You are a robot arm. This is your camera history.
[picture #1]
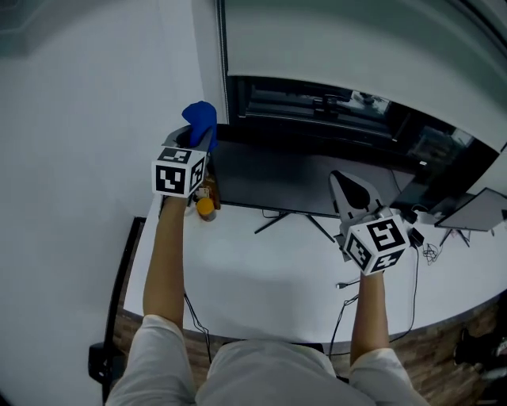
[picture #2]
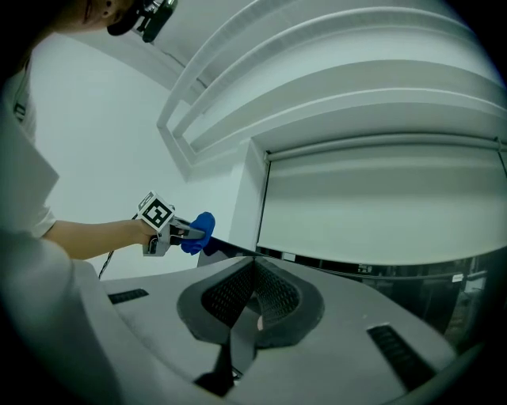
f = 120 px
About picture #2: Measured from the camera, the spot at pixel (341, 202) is 0.491 metres away.
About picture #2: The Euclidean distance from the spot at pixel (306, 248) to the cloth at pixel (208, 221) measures 0.461 metres.
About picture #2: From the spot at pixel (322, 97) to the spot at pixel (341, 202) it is 0.578 metres.
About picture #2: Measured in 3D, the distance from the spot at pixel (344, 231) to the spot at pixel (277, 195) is 0.413 metres.
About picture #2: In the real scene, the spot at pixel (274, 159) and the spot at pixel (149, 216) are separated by 0.761 metres, point to point.
